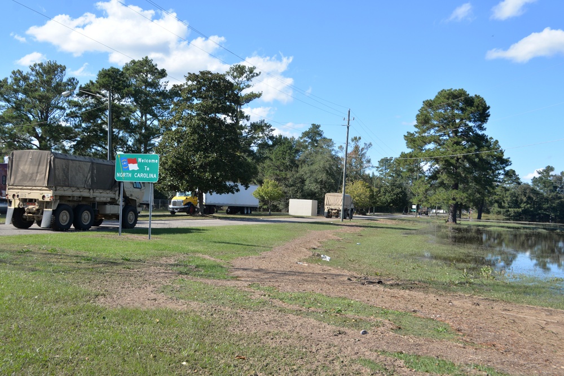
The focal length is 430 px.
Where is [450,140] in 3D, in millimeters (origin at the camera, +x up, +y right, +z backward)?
(5830, 20787, -52938)

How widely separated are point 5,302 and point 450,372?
6.06 meters

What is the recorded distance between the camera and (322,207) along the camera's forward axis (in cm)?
7994

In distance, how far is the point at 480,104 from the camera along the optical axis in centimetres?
5244

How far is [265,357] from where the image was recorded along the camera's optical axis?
17.0ft

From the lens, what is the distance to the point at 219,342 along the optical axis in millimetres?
5496

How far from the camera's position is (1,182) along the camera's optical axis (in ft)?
93.9

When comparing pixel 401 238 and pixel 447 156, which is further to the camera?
pixel 447 156

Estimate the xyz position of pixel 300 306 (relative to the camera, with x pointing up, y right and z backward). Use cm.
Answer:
(-215, 34, -776)

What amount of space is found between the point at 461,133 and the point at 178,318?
5410cm

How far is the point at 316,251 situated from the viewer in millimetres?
18125

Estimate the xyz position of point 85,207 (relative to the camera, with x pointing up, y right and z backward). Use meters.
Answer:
(-0.82, -8.43, -18.45)

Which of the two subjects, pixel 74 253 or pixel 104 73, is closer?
pixel 74 253

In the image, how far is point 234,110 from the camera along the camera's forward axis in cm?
4000

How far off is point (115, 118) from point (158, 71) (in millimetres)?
9517

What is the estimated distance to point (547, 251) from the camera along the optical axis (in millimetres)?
25828

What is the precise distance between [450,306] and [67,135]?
4230 cm

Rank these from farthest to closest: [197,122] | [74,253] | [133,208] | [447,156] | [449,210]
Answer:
1. [449,210]
2. [447,156]
3. [197,122]
4. [133,208]
5. [74,253]

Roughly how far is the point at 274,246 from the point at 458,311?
1017 cm

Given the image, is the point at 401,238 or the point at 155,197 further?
the point at 155,197

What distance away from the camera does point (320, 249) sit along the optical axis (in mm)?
19203

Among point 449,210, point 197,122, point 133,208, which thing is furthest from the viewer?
point 449,210

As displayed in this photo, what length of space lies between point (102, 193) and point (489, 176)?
159ft
